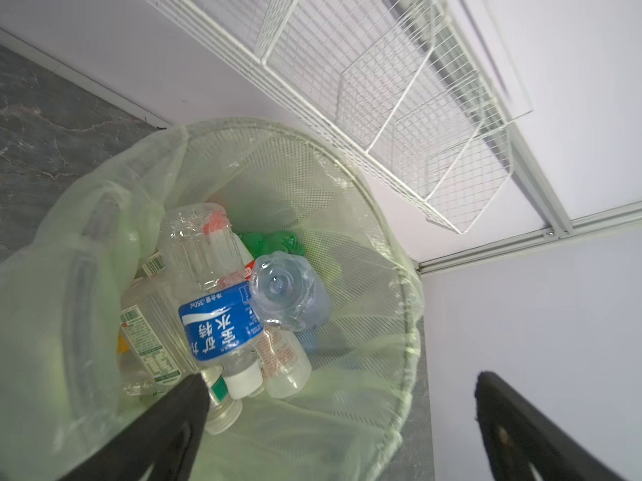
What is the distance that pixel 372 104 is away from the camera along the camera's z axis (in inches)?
16.11

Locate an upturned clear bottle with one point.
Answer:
(288, 295)

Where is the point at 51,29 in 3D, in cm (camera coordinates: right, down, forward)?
(-34.1, -25.1, 36.1)

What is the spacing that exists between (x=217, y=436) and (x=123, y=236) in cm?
19.8

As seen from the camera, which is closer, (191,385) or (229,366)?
(191,385)

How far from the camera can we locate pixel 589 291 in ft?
1.864

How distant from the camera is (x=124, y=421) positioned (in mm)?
124

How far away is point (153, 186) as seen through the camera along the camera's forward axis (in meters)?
0.160

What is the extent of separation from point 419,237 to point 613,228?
0.414 meters

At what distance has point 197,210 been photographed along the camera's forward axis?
24.3cm

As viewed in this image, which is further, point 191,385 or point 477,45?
point 477,45

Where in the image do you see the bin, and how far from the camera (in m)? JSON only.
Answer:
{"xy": [301, 166], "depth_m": 0.263}

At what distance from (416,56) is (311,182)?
0.733 ft

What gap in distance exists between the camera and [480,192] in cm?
53.0

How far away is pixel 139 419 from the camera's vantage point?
75mm

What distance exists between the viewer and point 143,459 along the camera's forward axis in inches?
2.74

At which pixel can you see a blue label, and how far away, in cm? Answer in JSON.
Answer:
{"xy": [219, 328], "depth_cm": 22.8}

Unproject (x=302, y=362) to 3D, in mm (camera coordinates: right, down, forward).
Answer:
(-19, 128, 307)

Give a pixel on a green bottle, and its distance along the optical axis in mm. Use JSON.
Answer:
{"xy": [275, 243], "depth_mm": 331}

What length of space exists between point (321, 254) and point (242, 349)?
14.3 cm

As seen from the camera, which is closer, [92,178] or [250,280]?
[92,178]
